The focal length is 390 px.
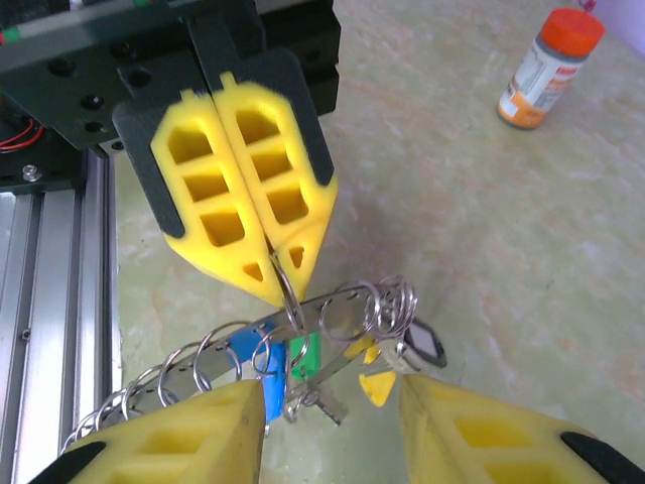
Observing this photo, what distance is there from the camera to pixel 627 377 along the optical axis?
290 mm

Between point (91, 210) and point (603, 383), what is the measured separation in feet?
1.35

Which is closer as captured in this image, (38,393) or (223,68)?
(223,68)

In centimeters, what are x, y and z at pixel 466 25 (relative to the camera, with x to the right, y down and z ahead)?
(20.0, -30.8, 55.3)

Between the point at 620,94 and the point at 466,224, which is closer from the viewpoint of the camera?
the point at 466,224

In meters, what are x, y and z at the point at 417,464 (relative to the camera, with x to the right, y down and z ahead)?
(0.019, 0.045, 0.078)

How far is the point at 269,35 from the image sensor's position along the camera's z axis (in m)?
0.13

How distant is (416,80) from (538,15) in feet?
1.00

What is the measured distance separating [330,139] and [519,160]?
20.0cm

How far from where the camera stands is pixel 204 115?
0.337 feet

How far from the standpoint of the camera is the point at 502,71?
0.50 metres

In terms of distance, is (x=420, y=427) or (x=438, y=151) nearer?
(x=420, y=427)

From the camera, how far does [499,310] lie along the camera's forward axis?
308 mm

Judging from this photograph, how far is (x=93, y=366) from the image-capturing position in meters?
0.25

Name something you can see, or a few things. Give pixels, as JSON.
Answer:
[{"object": "silver-grey metal keyring", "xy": [349, 303]}]

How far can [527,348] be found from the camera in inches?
11.53

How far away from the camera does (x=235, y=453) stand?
0.07 metres

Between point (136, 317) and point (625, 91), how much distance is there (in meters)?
0.63
